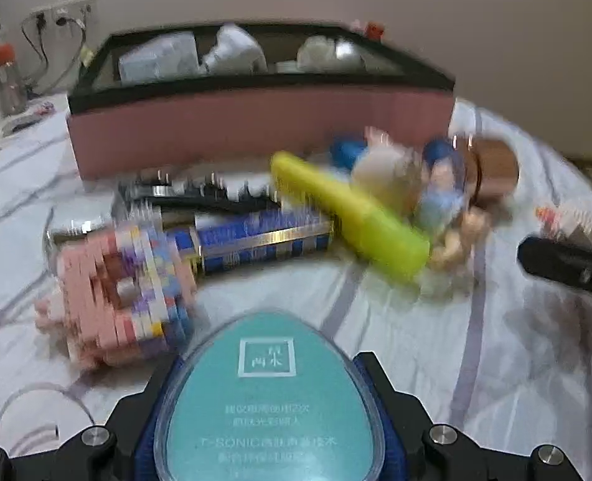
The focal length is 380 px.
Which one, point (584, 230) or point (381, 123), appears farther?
point (381, 123)

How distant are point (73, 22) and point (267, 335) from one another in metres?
1.40

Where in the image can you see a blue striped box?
(262,242)

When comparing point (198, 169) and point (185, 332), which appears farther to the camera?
point (198, 169)

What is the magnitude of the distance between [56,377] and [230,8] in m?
1.37

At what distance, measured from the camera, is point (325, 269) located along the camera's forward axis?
0.17 m

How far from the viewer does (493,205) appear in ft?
0.76

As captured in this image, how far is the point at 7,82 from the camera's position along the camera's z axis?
93.7 cm

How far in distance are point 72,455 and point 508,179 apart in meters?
0.25

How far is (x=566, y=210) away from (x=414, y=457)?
143 mm

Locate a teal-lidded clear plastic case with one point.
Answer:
[271,432]

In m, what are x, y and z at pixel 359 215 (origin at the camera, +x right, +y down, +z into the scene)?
(0.029, -0.011, 0.174)

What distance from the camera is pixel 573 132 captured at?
1.99 metres

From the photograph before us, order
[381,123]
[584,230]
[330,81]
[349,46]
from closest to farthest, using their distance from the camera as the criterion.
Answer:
[584,230] → [330,81] → [381,123] → [349,46]

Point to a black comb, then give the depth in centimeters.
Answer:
[206, 195], 19.8 centimeters

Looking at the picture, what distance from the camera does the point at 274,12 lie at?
1.22m

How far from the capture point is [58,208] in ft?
0.64

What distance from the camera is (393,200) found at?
0.598 ft

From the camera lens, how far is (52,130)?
0.919 ft

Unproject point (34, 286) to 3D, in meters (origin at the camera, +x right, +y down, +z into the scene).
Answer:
(-0.121, 0.020, 0.148)
